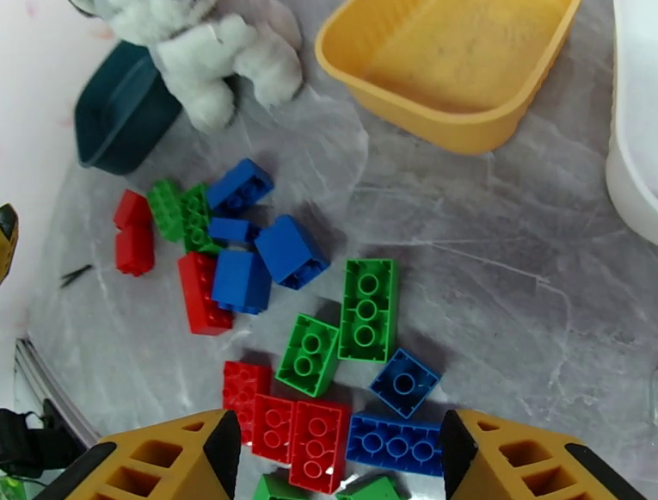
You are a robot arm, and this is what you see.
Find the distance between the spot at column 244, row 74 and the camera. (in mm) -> Its depth is about 291 mm.
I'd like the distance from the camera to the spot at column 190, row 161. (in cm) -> About 35 cm.
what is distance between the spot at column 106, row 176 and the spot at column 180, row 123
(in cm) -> ~15 cm
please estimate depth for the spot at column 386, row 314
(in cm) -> Around 22 cm.
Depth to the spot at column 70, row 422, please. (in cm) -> Around 36 cm.
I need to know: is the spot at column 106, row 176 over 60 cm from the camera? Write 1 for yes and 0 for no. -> 0
